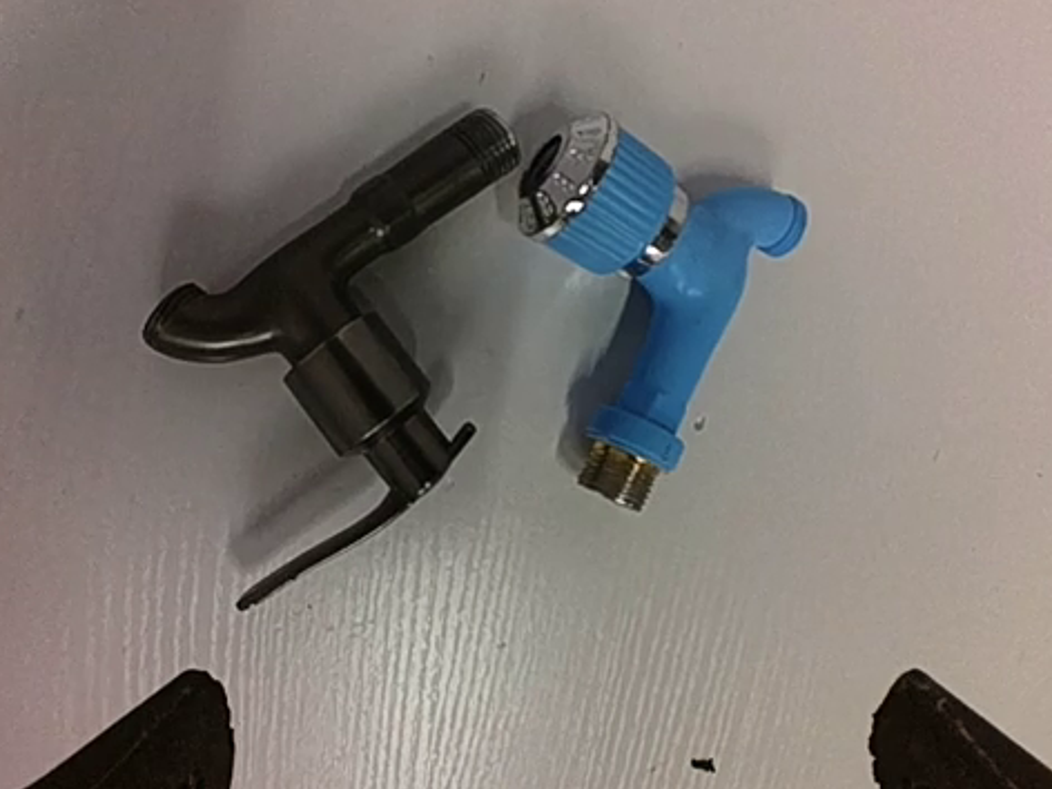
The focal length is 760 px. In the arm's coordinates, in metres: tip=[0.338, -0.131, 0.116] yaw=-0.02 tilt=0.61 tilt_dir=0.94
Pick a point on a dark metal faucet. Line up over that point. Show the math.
Dark metal faucet: at (353, 380)
Going straight down, the gripper lands at: (406, 540)
Gap right in the image ≈ -0.017 m
Gap up in the image ≈ 0.045 m
Image right, in the arm's axes = (cos(yaw), sin(yaw)) = (cos(-0.02), sin(-0.02)) = (1.000, -0.020)
Image up, in the arm's axes = (-sin(yaw), cos(yaw)) = (0.020, 1.000)
Move = gap right · image right + gap up · image up = -0.017 · (1.000, -0.020) + 0.045 · (0.020, 1.000) = (-0.016, 0.045) m
Goal = tip + move = (0.338, -0.131) + (-0.016, 0.045) = (0.322, -0.086) m
Length of the move = √((-0.016)² + 0.045²) = 0.048 m
Lined up to begin with (within 0.02 m)? 0.048 ≥ 0.02, so no
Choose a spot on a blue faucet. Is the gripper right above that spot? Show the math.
Blue faucet: at (602, 197)
Going straight down, the gripper lands at: (406, 540)
Gap right in the image ≈ 0.040 m
Gap up in the image ≈ 0.090 m
Image right, in the arm's axes = (cos(yaw), sin(yaw)) = (cos(-0.02), sin(-0.02)) = (1.000, -0.020)
Image up, in the arm's axes = (-sin(yaw), cos(yaw)) = (0.020, 1.000)
Move = gap right · image right + gap up · image up = 0.040 · (1.000, -0.020) + 0.090 · (0.020, 1.000) = (0.042, 0.089) m
Goal = tip + move = (0.338, -0.131) + (0.042, 0.089) = (0.380, -0.042) m
Length of the move = √(0.042² + 0.089²) = 0.098 m
Lined up (within 0.02 m)? 0.098 ≥ 0.02, so no
